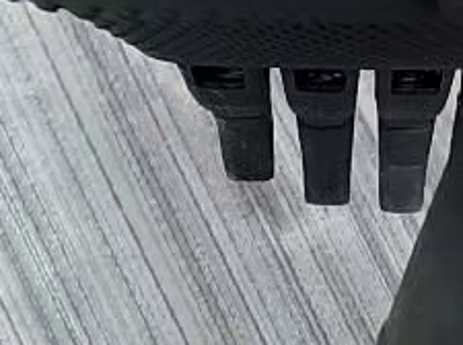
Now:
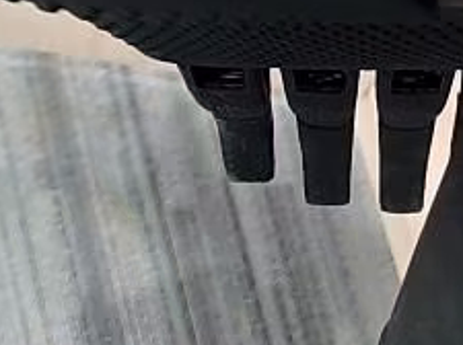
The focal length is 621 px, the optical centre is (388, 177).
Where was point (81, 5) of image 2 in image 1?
on the gripper
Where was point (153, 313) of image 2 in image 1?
hidden
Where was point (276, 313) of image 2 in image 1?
hidden
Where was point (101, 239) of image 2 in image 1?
hidden
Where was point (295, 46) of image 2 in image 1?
on the gripper
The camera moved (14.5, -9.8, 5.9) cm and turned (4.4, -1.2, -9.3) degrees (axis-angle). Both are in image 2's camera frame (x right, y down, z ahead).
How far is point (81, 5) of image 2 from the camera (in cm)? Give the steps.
In image 1: it moves with the camera, so can't triangulate
Estimated depth ≈ 6.3 cm
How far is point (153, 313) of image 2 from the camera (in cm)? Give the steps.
In image 1: hidden, so can't triangulate
Estimated depth ≈ 54.8 cm
